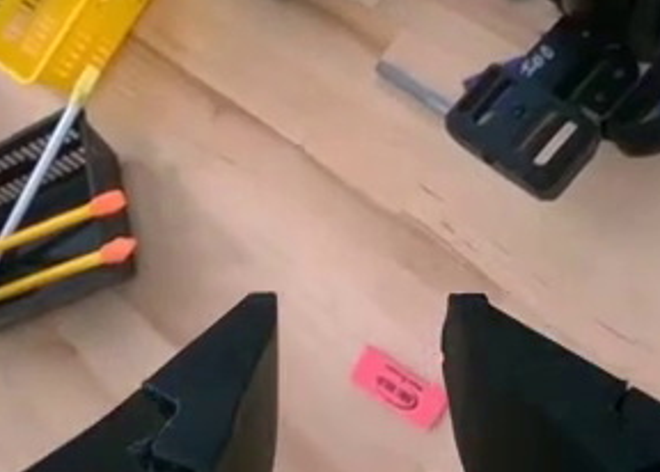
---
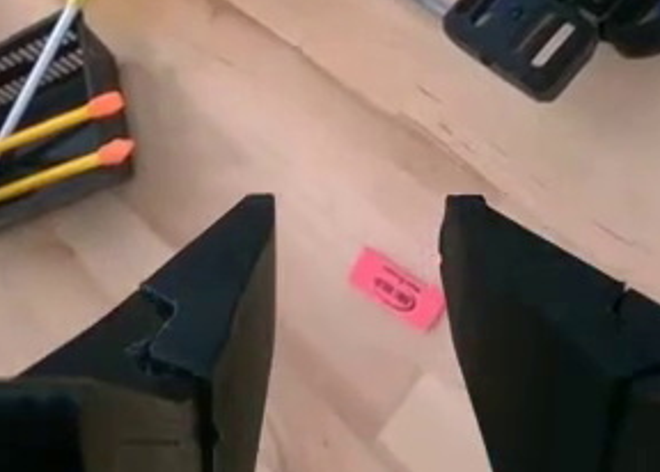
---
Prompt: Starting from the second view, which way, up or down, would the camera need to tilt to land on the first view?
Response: Up

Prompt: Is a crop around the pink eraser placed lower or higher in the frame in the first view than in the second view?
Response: Lower

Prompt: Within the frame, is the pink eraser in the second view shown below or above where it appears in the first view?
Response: Above

